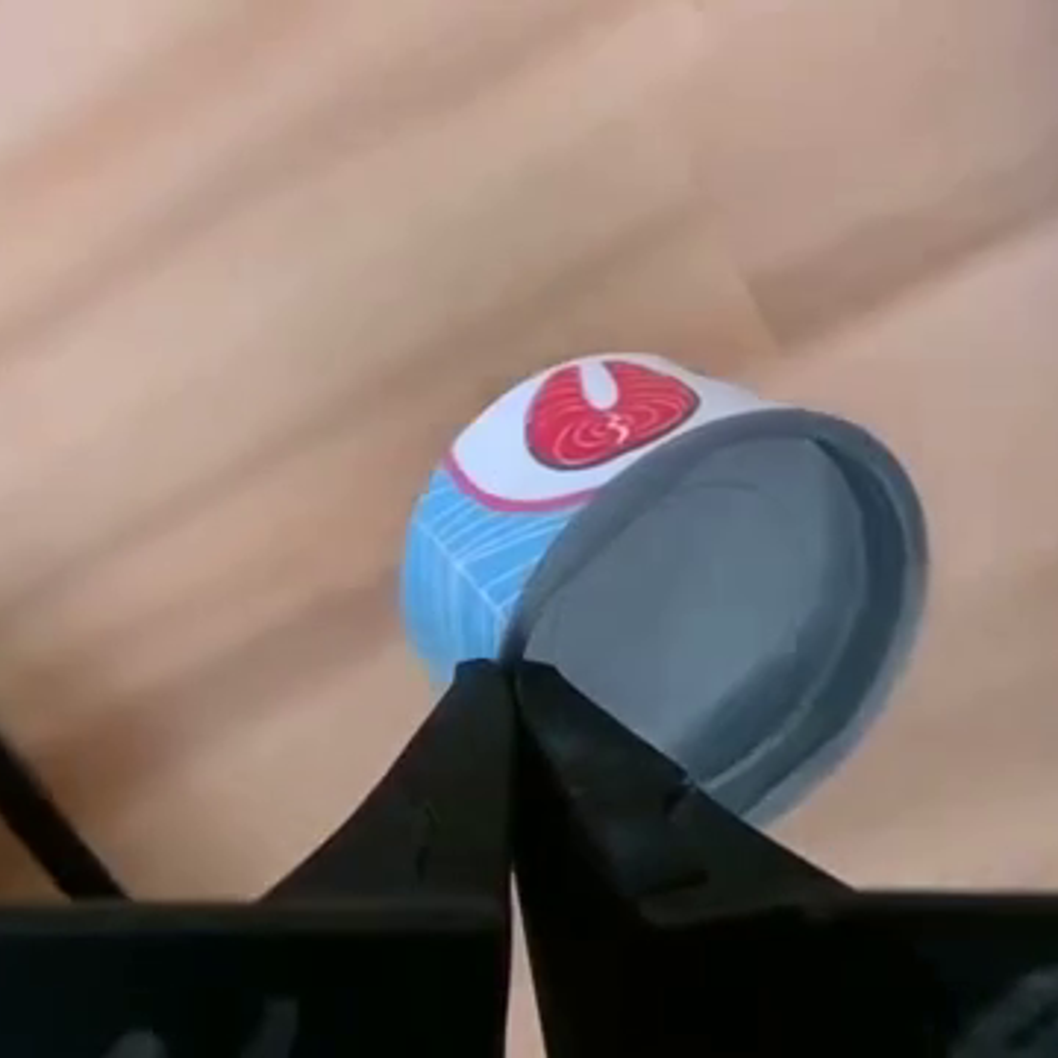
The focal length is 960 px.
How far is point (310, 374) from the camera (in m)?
0.177
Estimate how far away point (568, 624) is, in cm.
12.7
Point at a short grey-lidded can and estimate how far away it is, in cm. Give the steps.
Position in the image: (668, 545)
Opposite edges: (446, 456), (898, 668)
Span in the image = √((898 − 446)² + (668 − 456)²) = 499 px
Physical span ≈ 7.1 cm
Distance = focal length × physical span ÷ span in the image = 960 × 7.1 ÷ 499 = 13.7 cm
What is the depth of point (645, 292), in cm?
16.1
